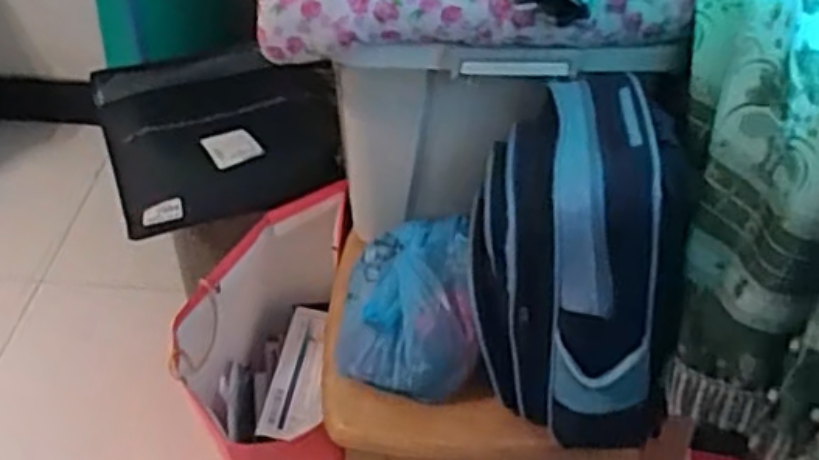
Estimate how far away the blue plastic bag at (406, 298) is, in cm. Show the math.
Endpoints: (424, 219), (423, 402)
Actual span ≈ 21.8 cm
Apparent span = √((424 - 423)² + (402 - 219)²) = 183 px
Focal length ≈ 890 px
Depth = focal length · actual span / apparent span = 890 · 21.8 / 183 = 106.0 cm
